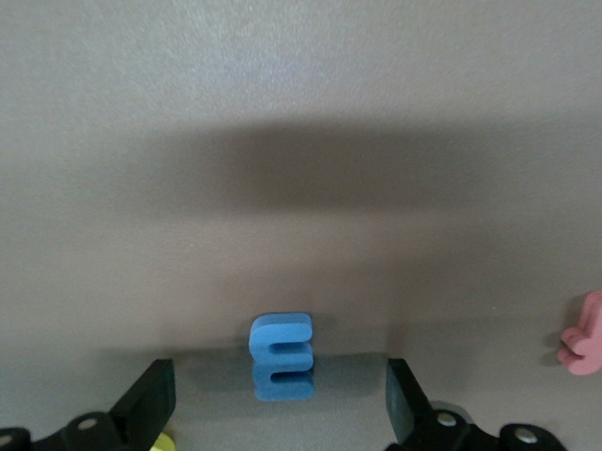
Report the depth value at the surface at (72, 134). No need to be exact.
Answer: The depth is 12 cm.
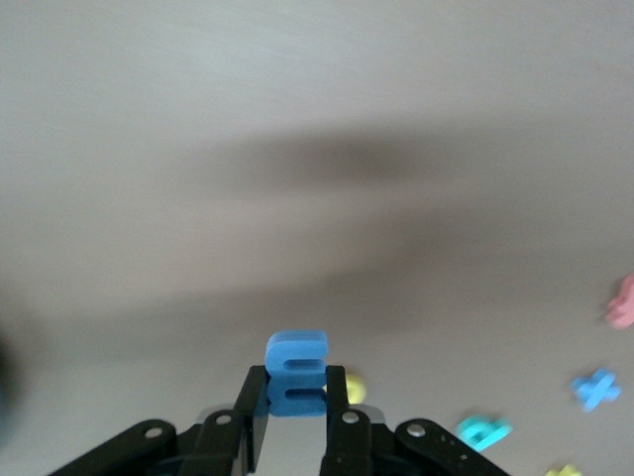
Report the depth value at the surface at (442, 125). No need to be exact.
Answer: The depth is 21 cm.
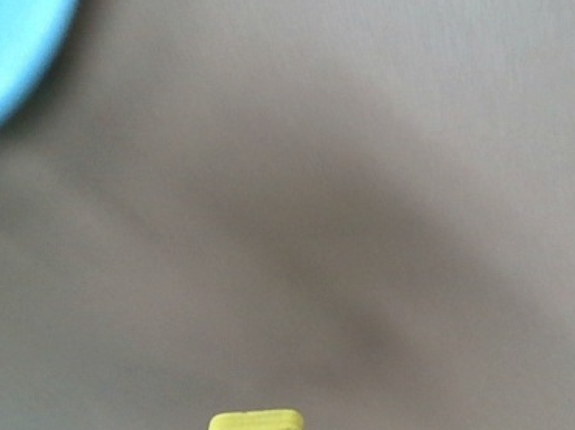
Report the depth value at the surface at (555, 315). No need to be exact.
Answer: The depth is 22 cm.
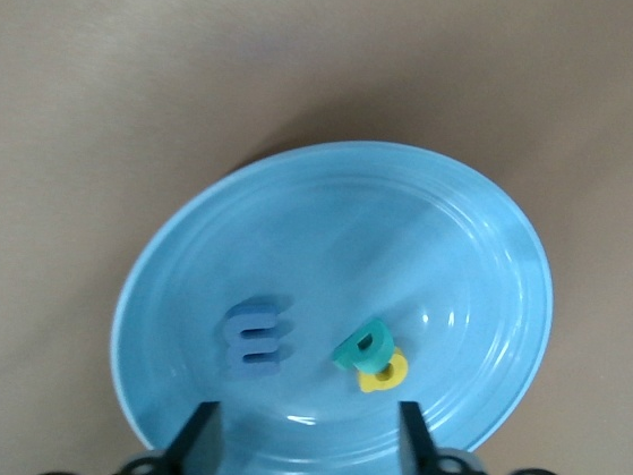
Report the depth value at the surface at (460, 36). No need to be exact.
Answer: The depth is 17 cm.
